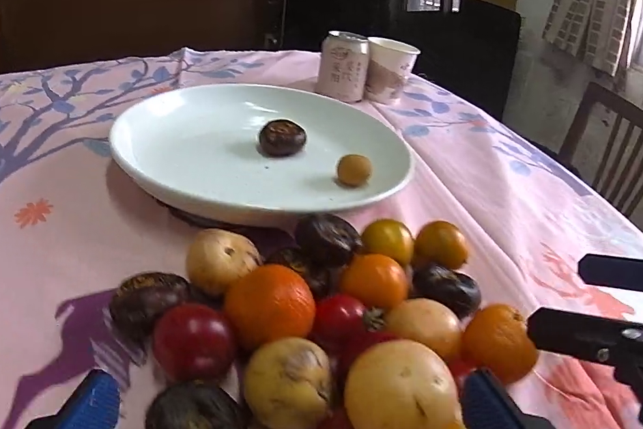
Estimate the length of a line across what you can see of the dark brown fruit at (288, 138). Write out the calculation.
True size ≈ 4.3 cm
Endpoints: (258, 138), (306, 138)
Apparent size = 306 - 258 = 48 px
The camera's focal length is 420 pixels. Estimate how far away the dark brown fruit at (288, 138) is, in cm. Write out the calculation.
Depth = focal length * true size / apparent size = 420 * 4.3 / 48 = 37.6 cm
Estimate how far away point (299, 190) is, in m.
0.323
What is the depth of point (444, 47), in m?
1.264
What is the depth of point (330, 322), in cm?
20.5
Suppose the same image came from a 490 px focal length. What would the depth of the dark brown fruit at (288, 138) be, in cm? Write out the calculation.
Depth = focal length * true size / apparent size = 490 * 4.3 / 48 = 43.9 cm
